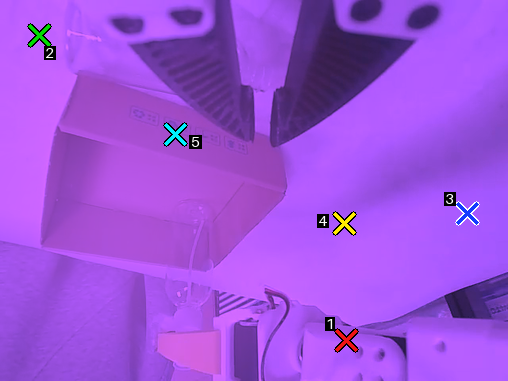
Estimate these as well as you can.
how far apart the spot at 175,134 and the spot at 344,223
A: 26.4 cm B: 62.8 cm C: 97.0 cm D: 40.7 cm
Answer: A
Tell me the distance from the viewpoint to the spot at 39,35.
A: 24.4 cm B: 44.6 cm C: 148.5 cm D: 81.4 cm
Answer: A
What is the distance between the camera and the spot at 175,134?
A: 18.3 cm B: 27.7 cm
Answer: B
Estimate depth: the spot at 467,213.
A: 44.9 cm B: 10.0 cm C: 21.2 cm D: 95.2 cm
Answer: A
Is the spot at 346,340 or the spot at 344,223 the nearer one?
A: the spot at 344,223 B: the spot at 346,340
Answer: B
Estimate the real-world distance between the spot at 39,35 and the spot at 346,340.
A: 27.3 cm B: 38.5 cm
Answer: A
